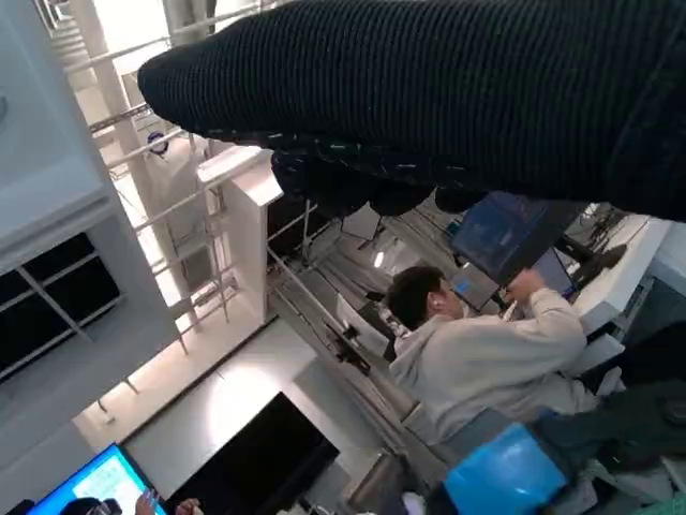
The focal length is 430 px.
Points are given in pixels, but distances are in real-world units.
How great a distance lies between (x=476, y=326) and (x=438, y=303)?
0.665 feet

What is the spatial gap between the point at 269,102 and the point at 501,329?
108.9 centimetres

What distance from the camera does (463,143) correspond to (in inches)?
2.51

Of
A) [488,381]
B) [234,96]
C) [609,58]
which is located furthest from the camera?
[488,381]

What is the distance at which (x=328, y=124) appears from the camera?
0.236 feet

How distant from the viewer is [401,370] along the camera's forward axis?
1.195 meters

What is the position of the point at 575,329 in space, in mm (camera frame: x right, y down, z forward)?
(559, 177, 1029)

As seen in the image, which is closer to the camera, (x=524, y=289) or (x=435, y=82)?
(x=435, y=82)

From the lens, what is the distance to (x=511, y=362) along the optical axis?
1.059 m

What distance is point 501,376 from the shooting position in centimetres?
107.2

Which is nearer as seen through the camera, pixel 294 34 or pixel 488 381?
pixel 294 34

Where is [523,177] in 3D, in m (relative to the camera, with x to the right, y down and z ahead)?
(0.026, -0.011, 0.063)

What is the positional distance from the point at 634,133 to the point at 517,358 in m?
1.110

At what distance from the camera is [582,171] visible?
0.058 m

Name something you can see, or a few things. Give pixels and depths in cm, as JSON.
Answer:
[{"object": "seated person", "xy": [482, 354], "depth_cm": 108.2}, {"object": "glove", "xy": [450, 98], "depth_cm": 6.2}]

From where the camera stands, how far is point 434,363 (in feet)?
3.723

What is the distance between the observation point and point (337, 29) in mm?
67
